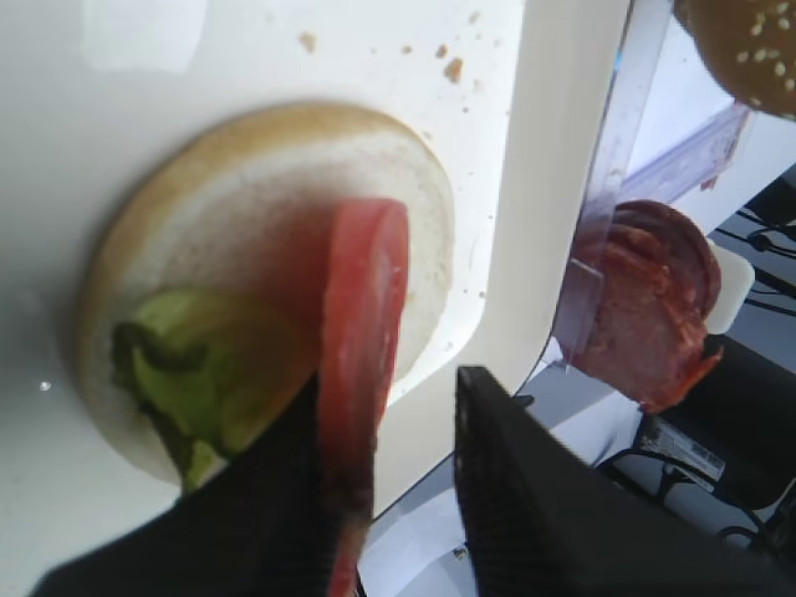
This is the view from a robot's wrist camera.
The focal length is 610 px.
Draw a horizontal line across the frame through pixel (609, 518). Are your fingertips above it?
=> Yes.
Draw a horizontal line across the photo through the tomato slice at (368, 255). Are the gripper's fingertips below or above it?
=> Below.
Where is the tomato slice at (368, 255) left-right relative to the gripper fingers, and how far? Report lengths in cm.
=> Left: 0.6 cm.
